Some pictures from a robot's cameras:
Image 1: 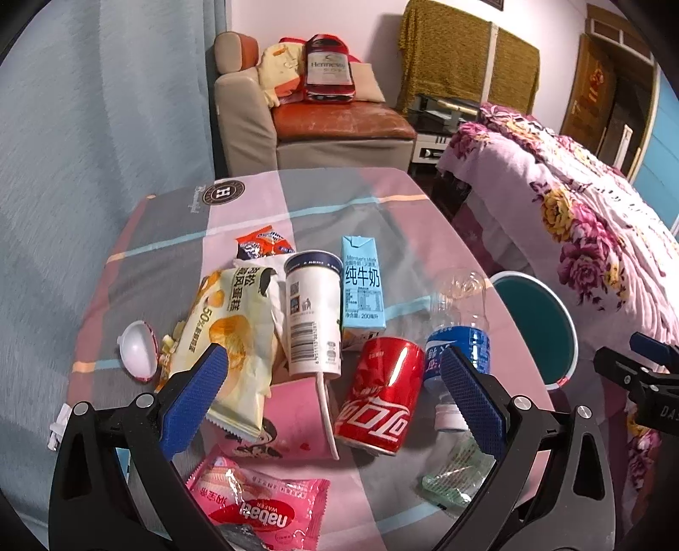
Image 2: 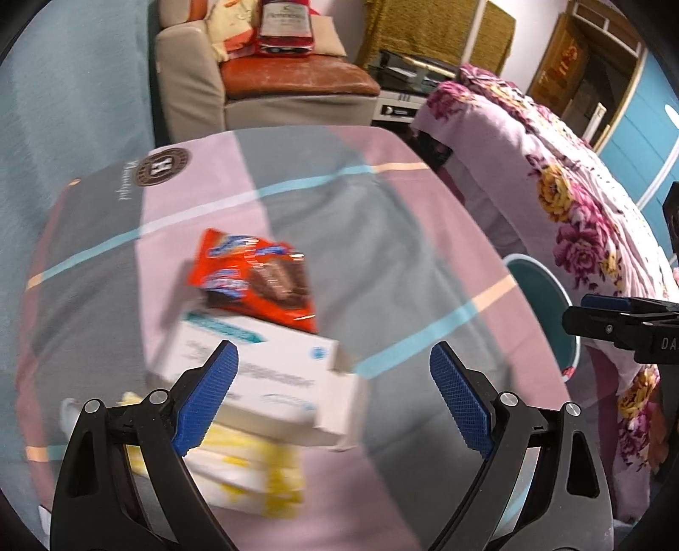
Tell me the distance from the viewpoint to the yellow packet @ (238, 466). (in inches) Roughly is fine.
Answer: 5
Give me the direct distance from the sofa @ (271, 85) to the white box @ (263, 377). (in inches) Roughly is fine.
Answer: 38
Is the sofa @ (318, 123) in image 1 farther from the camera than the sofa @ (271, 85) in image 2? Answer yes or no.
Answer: yes
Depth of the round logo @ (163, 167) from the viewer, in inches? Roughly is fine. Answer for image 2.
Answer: 11
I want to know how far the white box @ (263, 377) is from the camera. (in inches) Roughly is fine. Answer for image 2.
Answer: 6
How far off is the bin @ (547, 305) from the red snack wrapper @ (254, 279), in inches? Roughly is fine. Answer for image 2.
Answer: 21
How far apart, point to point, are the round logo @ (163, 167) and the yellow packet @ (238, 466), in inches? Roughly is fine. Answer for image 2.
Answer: 13
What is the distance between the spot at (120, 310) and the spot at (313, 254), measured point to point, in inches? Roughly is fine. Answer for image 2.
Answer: 7
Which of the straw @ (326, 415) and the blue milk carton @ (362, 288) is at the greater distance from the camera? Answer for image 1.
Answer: blue milk carton
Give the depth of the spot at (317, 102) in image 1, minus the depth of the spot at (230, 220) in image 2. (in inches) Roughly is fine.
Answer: 34
